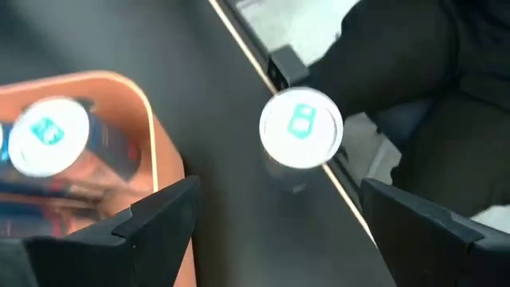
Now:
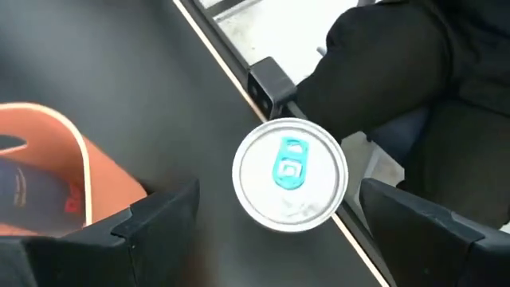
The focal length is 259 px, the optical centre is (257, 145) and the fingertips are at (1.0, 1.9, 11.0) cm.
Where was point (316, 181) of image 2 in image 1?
[320, 132]
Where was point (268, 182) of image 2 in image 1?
[285, 132]
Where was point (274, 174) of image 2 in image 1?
[289, 127]
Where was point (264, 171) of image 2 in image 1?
[283, 125]
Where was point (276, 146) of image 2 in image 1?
[292, 108]
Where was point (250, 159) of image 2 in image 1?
[272, 117]
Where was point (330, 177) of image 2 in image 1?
[330, 131]
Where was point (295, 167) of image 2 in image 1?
[305, 123]
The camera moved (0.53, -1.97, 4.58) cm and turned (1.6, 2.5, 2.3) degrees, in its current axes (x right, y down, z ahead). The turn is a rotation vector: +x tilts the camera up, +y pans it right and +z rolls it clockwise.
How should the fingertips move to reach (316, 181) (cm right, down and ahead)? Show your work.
Same point in image 1: (320, 132)
Lens distortion: small
Without the rotation = (320, 132) rotated by (-1.6, -2.5, -2.3) degrees = (308, 137)
Parallax in y = 137 - 181 = -44 px
Pixels from centre = 137 - 145 = -8 px
Depth = (focal length · move down - pixels from centre · move ahead) / parallax = (259 · (-1.97) - (-8) · 4.58) / (-44) = (-510.23 - (-36.64)) / (-44) = -473.59 / (-44) = 10.8 cm
Right of the camera = (x - centre x) · depth / focal length = (316 - 257) · 10.8 / 259 = 2.5 cm
Down from the camera = (y - centre y) · depth / focal length = (181 - 145) · 10.8 / 259 = 1.5 cm
From the fingertips = (right, down, depth) - fingertips = (2.5, 1.5, 10.8) - (1.0, 1.9, 11.0) = (1.5, -0.4, -0.2) cm
Is that point where the fingertips would close? yes
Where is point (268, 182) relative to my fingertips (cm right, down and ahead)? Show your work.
Same point in image 1: (285, 132)
Lens distortion: small
Without the rotation = (285, 132) rotated by (-1.6, -2.5, -2.3) degrees = (273, 138)
Parallax in y = 138 - 182 = -44 px
Pixels from centre = 138 - 145 = -7 px
Depth = (focal length · move down - pixels from centre · move ahead) / parallax = (259 · (-1.97) - (-7) · 4.58) / (-44) = (-510.23 - (-32.06)) / (-44) = -478.17 / (-44) = 10.9 cm
Right of the camera = (x - centre x) · depth / focal length = (268 - 257) · 10.9 / 259 = 0.5 cm
Down from the camera = (y - centre y) · depth / focal length = (182 - 145) · 10.9 / 259 = 1.6 cm
From the fingertips = (right, down, depth) - fingertips = (0.5, 1.6, 10.9) - (1.0, 1.9, 11.0) = (-0.5, -0.3, -0.1) cm
Is that point where the fingertips would close? yes
